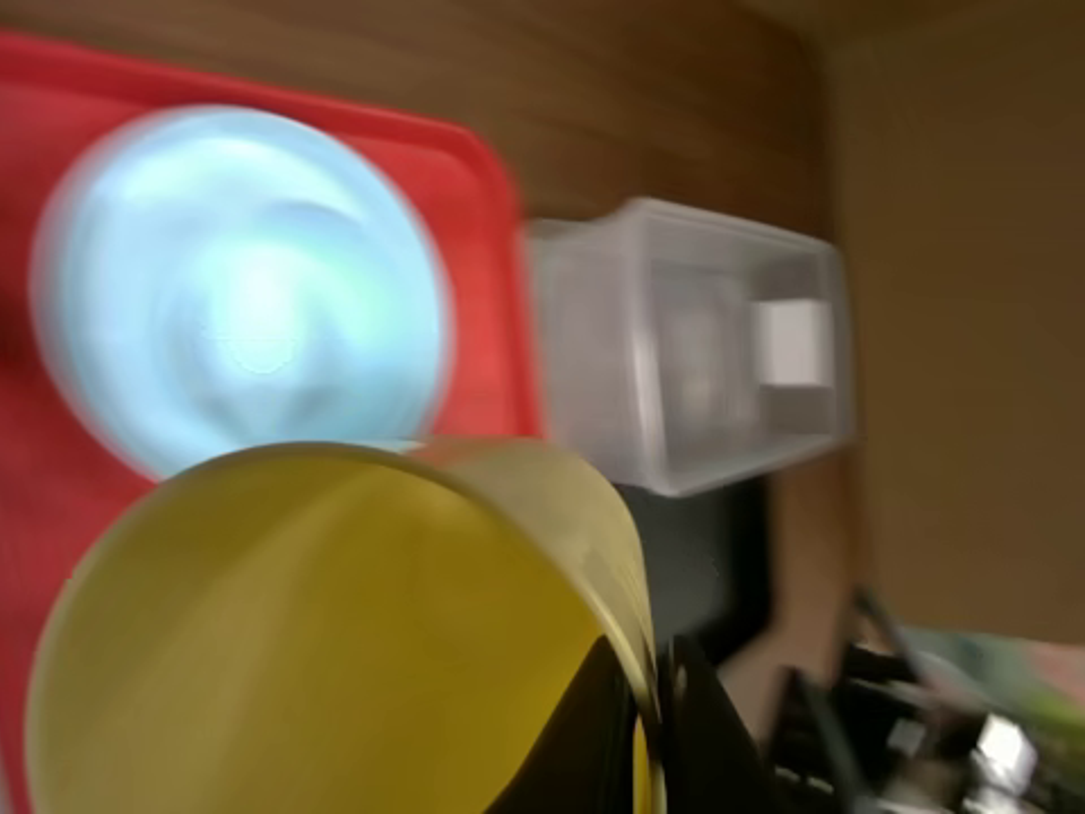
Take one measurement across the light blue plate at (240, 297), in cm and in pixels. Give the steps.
Real span ~ 18.1 cm
Opposite edges: (34, 312), (437, 255)
Span in pixels = sqrt((437 - 34)**2 + (312 - 255)**2) = 407 px
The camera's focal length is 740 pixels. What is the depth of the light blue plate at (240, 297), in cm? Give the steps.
Depth = focal length * real span / span in pixels = 740 * 18.1 / 407 = 32.9 cm
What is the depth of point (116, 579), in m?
0.10
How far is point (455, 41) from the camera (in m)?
0.45
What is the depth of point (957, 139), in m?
0.83
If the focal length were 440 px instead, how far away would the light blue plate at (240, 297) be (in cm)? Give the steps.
Depth = focal length * real span / span in pixels = 440 * 18.1 / 407 = 19.6 cm
